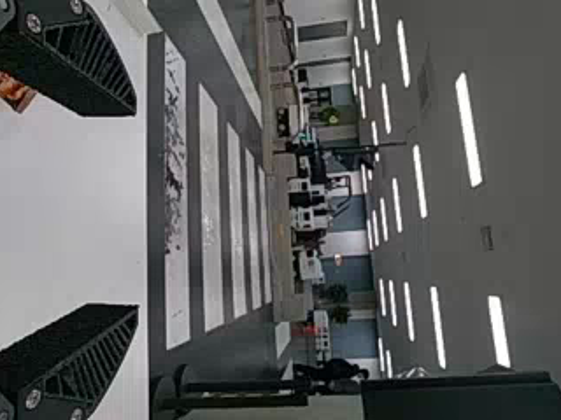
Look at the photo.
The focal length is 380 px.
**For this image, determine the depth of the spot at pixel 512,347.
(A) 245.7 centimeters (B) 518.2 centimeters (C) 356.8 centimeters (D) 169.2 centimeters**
C

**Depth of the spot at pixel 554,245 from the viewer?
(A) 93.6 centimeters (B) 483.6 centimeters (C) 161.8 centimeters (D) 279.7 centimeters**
D

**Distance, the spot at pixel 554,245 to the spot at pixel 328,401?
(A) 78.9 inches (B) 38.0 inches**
A

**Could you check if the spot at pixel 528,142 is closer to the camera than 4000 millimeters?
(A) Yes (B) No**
A

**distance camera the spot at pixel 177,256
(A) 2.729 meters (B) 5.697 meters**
A

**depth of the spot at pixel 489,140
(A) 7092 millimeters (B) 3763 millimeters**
B

